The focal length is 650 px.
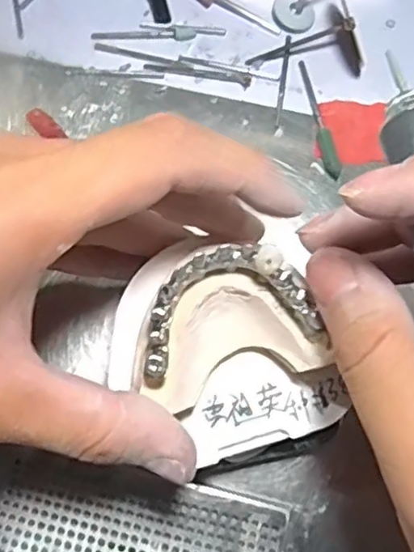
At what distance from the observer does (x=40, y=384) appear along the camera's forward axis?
16.7 cm

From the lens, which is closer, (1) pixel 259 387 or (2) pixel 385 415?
(2) pixel 385 415

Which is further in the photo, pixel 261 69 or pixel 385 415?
pixel 261 69

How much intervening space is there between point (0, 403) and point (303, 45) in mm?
199

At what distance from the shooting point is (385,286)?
0.170m

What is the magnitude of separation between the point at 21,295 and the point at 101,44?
0.158m

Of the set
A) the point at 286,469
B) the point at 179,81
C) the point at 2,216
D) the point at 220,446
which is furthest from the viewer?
the point at 179,81

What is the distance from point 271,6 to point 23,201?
0.183m

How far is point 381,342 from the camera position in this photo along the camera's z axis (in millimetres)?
161

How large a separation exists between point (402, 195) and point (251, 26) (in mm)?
169

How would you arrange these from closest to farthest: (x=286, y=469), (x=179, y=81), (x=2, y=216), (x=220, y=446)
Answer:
(x=2, y=216) < (x=220, y=446) < (x=286, y=469) < (x=179, y=81)

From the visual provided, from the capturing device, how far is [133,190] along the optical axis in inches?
6.12

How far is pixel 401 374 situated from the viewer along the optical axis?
0.158 meters

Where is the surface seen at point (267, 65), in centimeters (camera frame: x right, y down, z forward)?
(2.6, -9.2, 27.6)

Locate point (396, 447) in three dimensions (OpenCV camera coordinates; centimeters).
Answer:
(4.3, 3.8, 15.5)

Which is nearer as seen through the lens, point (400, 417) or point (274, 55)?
point (400, 417)

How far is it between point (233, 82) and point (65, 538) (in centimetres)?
18.8

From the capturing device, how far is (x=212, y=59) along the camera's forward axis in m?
0.277

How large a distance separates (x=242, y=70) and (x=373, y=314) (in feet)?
0.492

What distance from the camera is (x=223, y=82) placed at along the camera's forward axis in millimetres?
274

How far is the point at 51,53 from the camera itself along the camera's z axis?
0.901 ft

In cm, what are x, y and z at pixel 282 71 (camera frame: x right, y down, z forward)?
(3.3, -8.8, 27.6)

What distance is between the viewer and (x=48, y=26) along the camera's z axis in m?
0.278
